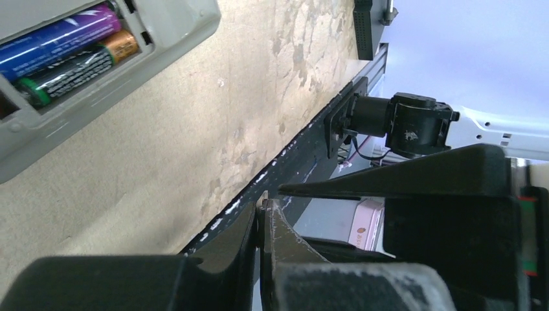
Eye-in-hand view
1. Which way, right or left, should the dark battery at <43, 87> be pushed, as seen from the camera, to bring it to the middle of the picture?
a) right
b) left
a) right
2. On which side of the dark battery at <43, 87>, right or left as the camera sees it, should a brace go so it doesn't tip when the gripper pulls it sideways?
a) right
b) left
a) right
